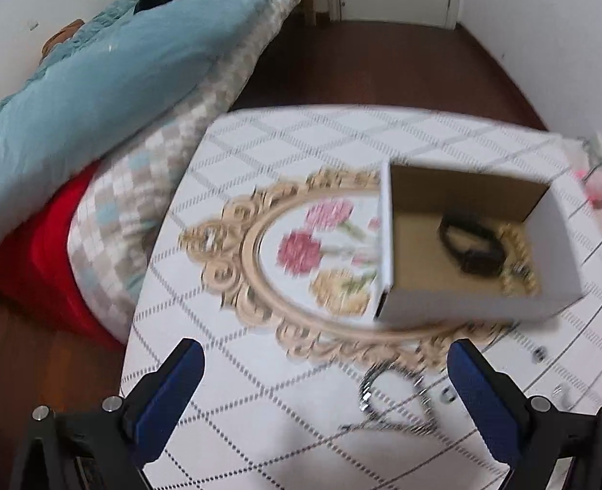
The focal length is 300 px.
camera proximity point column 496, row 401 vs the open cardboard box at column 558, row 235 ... point column 496, row 401
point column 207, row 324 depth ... 25.2 cm
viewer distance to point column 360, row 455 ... 18.2 cm
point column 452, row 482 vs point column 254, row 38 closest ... point column 452, row 482
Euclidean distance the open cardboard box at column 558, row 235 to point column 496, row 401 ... 22.3 cm
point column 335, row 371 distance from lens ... 21.9 cm
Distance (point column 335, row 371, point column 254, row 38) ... 74.1 cm
